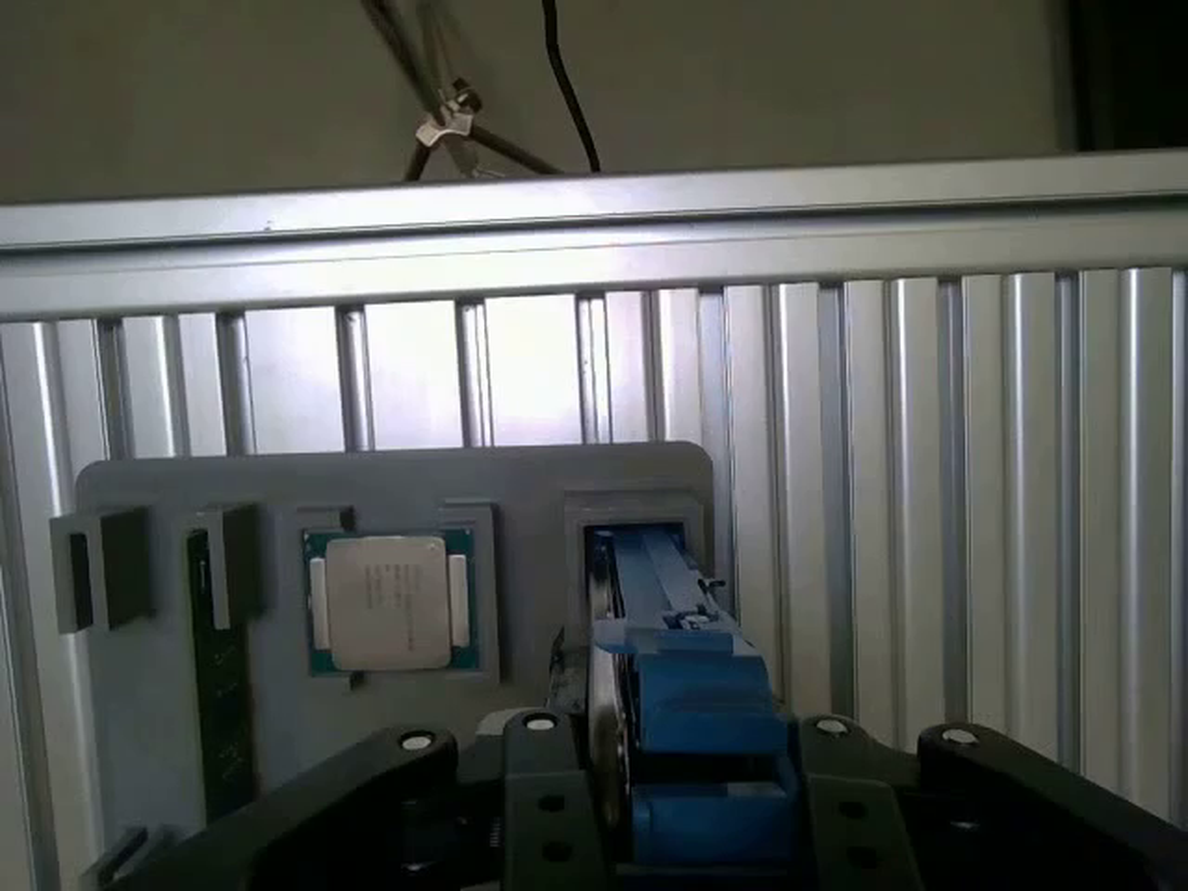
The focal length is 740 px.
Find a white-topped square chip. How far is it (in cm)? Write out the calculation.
Position in the image: (385, 580)
Endpoints: (386, 536), (390, 668)
Span in pixels = sqrt((390 - 386)^2 + (668 - 536)^2) = 132 px
Physical span: about 4.1 cm
Distance = focal length * physical span / span in pixels = 740 * 4.1 / 132 = 23.0 cm
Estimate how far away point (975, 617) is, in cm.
25.1
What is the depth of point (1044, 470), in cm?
25.0
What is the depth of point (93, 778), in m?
0.245
